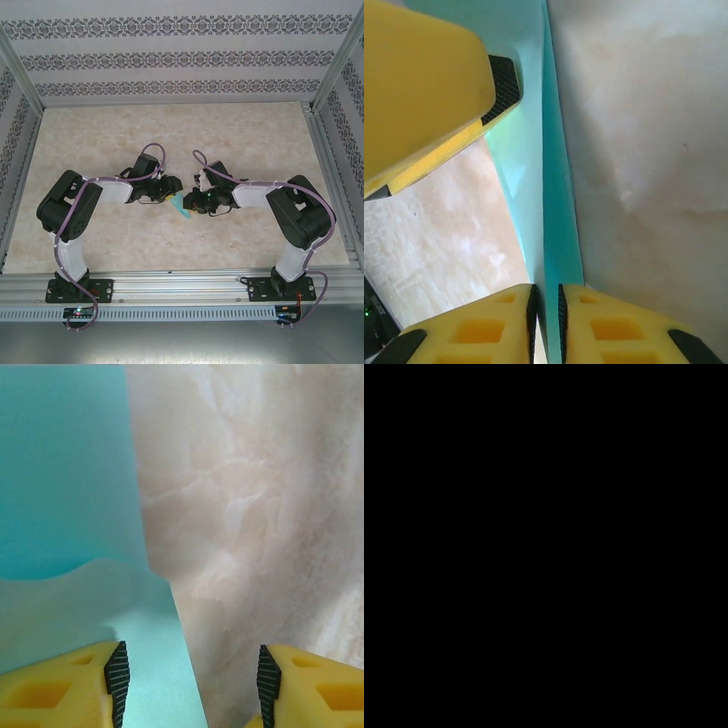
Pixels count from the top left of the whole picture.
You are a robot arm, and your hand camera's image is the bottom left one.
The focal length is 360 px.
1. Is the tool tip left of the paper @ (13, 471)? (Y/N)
N.
